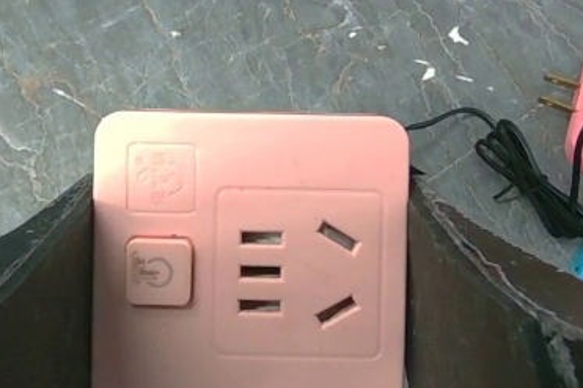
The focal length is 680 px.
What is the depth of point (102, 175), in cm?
12.6
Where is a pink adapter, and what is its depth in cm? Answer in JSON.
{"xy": [250, 201], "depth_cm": 12.5}
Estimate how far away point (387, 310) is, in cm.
12.3
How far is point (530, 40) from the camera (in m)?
0.337
